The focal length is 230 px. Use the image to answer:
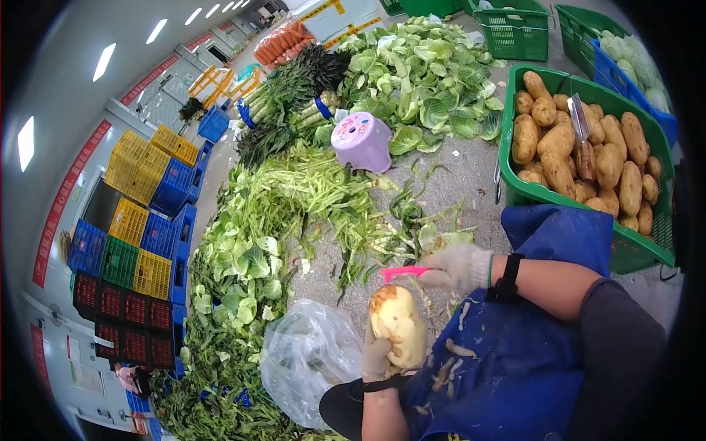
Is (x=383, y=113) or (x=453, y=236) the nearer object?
(x=453, y=236)

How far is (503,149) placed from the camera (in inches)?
15.39

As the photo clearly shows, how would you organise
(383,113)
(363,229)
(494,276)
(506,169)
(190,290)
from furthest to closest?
1. (190,290)
2. (383,113)
3. (363,229)
4. (506,169)
5. (494,276)

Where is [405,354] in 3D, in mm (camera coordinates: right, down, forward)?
(93, 216, 296)

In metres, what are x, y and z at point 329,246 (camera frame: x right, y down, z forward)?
(-0.072, 0.136, 1.011)

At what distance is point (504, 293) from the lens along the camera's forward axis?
0.27 meters

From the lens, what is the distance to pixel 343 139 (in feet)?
3.15

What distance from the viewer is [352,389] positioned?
0.38 metres

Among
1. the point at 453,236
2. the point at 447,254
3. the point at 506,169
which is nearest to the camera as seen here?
the point at 447,254

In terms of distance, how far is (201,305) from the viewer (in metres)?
1.20

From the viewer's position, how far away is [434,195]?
2.753 feet

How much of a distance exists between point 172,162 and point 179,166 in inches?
6.19

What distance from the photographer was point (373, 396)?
29.9cm

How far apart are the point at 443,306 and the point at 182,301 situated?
218.5cm

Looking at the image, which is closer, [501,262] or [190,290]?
[501,262]

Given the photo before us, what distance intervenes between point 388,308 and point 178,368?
2.04m

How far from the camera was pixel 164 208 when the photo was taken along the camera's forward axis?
2369 millimetres

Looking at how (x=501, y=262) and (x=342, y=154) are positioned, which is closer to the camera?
(x=501, y=262)

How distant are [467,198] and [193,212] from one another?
8.504ft

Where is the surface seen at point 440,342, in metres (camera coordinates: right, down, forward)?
(0.207, 0.276, 0.406)

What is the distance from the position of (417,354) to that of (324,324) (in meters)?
0.57

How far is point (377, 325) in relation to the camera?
0.31 meters

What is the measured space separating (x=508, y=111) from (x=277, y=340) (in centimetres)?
108.4
